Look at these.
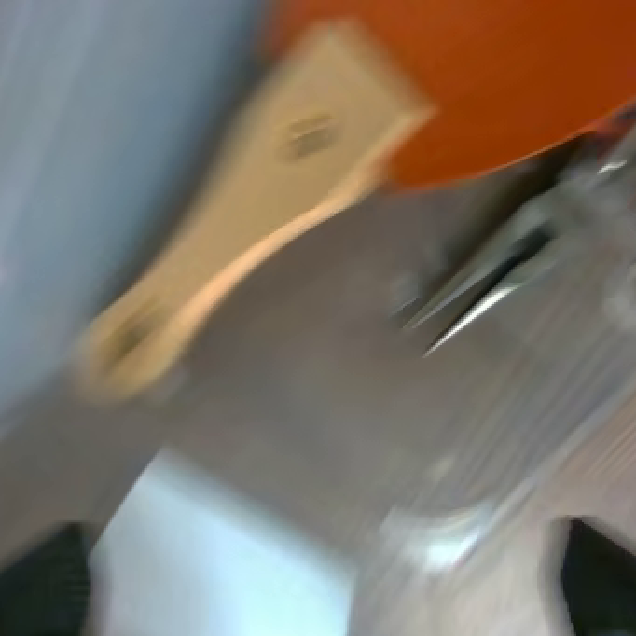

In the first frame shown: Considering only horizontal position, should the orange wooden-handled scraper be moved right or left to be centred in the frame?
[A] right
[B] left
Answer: B
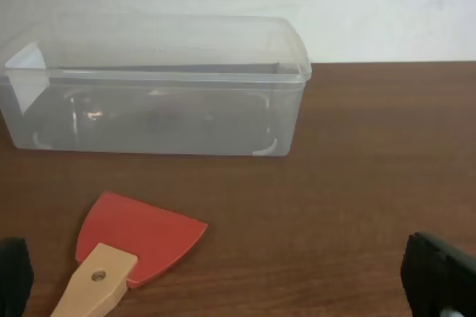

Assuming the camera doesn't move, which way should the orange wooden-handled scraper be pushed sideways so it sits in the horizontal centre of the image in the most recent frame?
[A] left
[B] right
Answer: B
